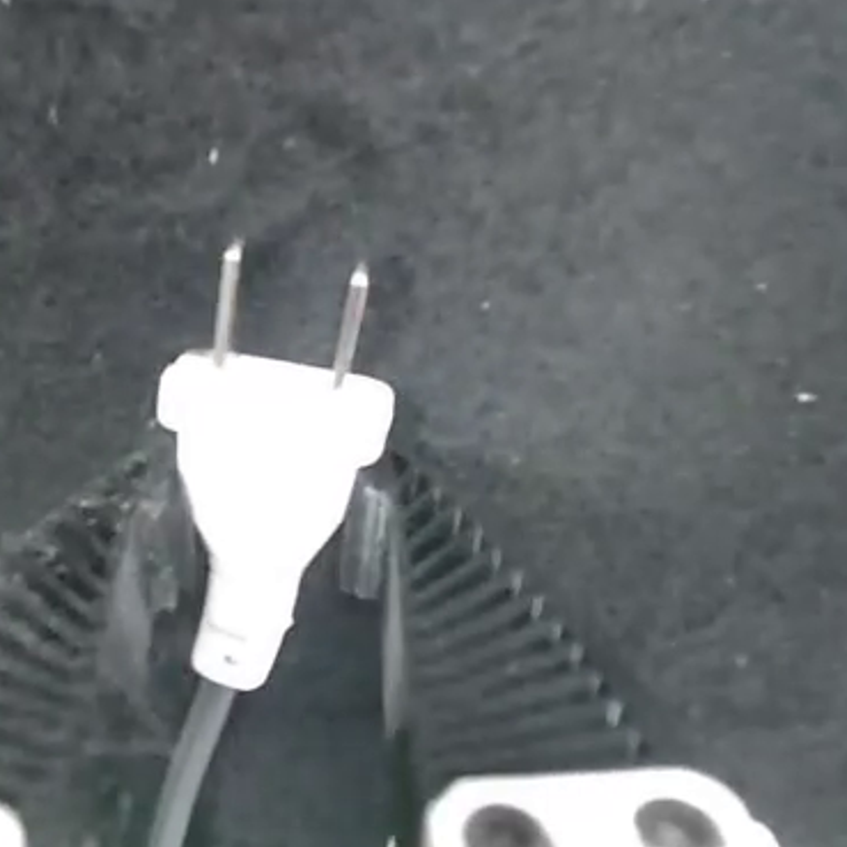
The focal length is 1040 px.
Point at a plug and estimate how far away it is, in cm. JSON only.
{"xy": [278, 437], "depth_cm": 11.0}
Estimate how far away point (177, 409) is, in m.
0.112
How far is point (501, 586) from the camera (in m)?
0.100
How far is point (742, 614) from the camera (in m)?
0.125
